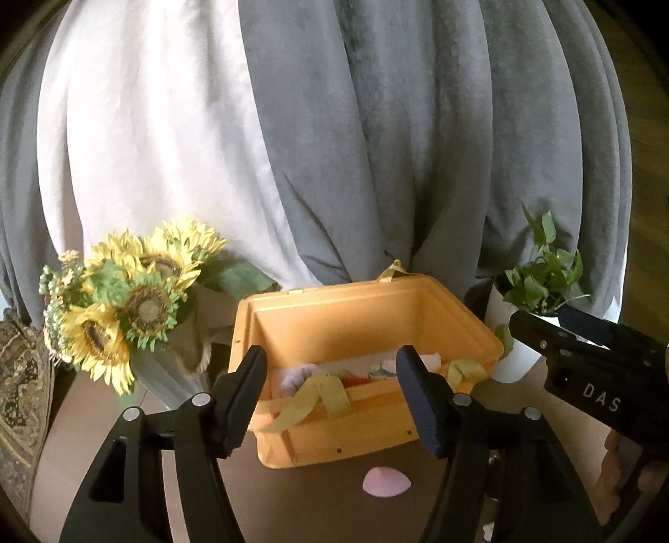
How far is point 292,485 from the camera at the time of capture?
0.766ft

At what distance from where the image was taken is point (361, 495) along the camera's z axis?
22.0cm

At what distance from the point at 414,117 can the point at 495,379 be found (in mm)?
447

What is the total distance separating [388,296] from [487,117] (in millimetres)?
298

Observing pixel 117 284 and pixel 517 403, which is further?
pixel 517 403

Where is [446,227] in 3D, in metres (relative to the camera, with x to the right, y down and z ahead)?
(0.166, -0.082, 0.338)

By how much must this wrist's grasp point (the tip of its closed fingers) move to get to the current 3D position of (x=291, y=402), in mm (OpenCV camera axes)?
(-32, 61, 60)

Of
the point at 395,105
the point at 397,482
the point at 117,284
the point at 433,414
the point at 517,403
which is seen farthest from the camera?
the point at 517,403

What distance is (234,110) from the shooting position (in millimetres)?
296

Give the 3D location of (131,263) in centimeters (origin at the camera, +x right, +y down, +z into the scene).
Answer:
(-20.1, -2.0, 20.0)

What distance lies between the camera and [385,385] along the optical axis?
0.208 metres

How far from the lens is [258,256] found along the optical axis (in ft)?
1.229

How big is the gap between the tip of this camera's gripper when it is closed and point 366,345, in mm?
291

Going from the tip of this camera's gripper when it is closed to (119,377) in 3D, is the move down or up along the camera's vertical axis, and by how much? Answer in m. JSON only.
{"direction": "down", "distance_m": 0.053}

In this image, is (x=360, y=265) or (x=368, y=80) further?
(x=360, y=265)

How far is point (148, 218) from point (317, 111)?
0.938 feet

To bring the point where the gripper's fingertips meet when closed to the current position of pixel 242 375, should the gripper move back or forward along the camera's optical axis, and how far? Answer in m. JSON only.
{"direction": "back", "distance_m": 0.040}

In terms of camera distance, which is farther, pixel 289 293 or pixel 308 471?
pixel 289 293

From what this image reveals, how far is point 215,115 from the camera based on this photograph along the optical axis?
0.255 meters

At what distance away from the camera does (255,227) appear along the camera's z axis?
350 mm

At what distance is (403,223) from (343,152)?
0.484 feet

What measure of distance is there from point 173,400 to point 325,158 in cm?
39.3

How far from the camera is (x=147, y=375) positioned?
24.4 centimetres

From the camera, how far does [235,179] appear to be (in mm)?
308

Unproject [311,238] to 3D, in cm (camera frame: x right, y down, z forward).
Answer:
(-3.4, -7.8, 43.5)

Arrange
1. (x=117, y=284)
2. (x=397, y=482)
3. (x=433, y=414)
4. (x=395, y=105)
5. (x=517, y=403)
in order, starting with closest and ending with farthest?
(x=433, y=414) → (x=117, y=284) → (x=397, y=482) → (x=395, y=105) → (x=517, y=403)

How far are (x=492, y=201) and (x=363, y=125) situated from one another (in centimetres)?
27.0
